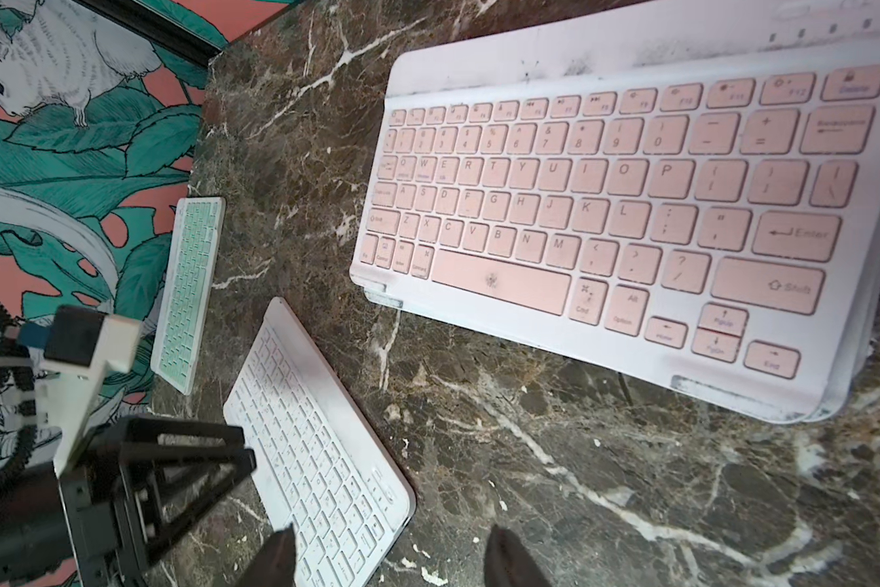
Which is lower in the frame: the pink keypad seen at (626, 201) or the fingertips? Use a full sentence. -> In the frame, the fingertips appear lower than the pink keypad seen at (626, 201).
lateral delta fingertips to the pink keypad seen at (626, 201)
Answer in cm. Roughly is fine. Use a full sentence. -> For the fingers to line up with the pink keypad seen at (626, 201), the hand should shift 10 centimetres right.
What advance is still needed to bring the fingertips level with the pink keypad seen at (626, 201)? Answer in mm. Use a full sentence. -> Looking down the gripper's axis, the fingertips are behind the pink keypad seen at (626, 201) by 120 millimetres.
